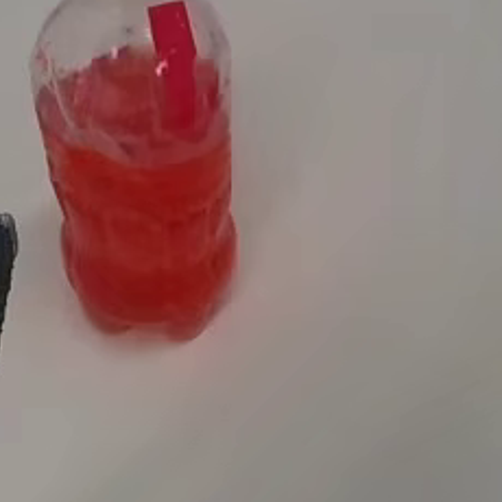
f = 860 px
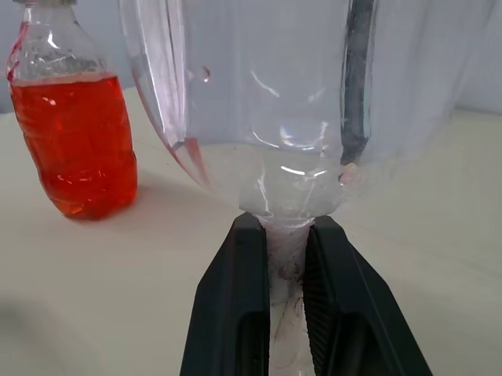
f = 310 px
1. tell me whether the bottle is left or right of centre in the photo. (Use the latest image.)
left
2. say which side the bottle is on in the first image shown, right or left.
left
